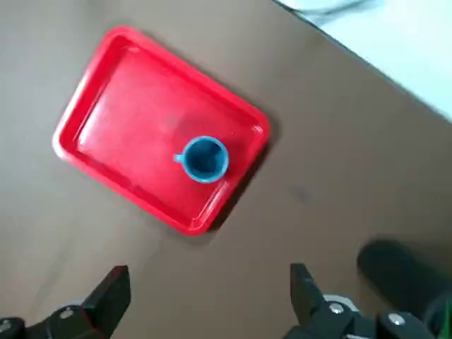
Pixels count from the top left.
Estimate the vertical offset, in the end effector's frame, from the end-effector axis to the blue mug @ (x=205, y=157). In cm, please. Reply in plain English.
In the tool frame, the up-or-down offset from the tool line to the blue mug @ (x=205, y=157) is 3.8 centimetres up.
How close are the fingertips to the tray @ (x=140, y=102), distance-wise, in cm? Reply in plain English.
The Euclidean distance from the gripper fingertips to the tray @ (x=140, y=102) is 42.8 centimetres.
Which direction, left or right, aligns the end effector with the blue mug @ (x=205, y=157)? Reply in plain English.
Measured against the claw, the blue mug @ (x=205, y=157) lies left.
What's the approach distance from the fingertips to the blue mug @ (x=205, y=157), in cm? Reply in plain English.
The approach depth from the fingertips to the blue mug @ (x=205, y=157) is about 36.7 centimetres.
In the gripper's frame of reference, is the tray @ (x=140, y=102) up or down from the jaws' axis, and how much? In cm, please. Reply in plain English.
The up/down move of the end effector in its own frame that lines it up with the tray @ (x=140, y=102) is 14.0 centimetres up.
